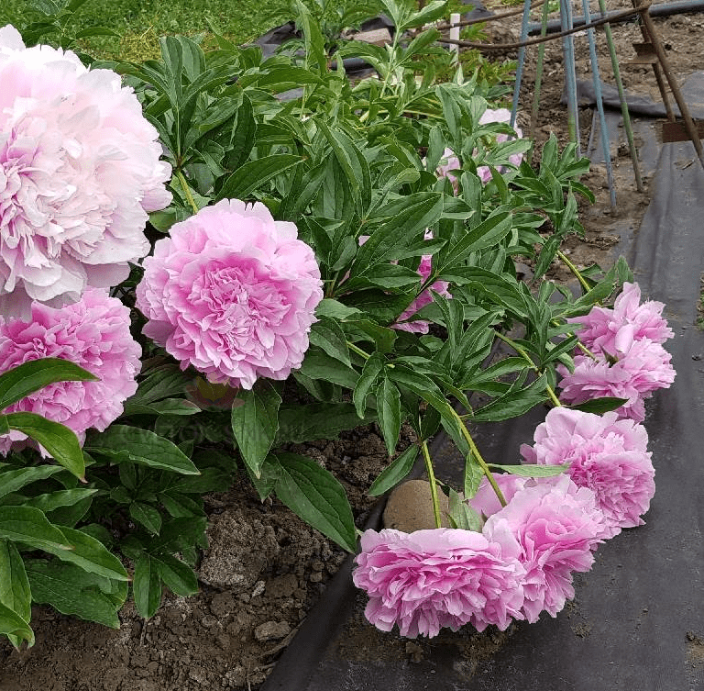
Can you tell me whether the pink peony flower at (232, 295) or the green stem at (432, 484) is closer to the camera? The pink peony flower.
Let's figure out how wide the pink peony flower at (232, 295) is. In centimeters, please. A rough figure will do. 14 cm.
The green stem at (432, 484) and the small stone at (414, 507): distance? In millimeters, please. 259 mm.
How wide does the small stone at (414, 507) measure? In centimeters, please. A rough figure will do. 7 cm.
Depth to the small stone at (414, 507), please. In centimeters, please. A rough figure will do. 138 cm.
